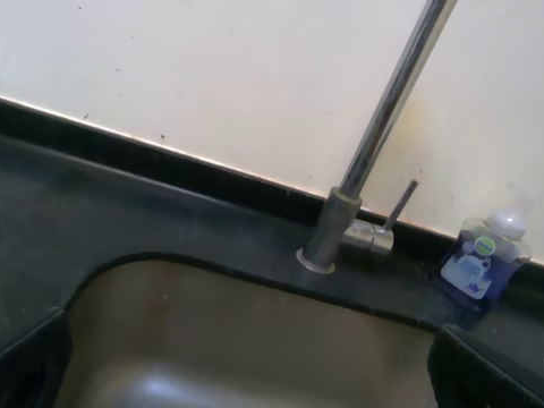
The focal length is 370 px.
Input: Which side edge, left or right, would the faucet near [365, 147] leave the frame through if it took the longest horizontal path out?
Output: Left
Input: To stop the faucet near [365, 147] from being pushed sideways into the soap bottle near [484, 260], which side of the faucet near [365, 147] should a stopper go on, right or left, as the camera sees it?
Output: Right
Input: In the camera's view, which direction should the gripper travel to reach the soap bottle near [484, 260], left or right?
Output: Right
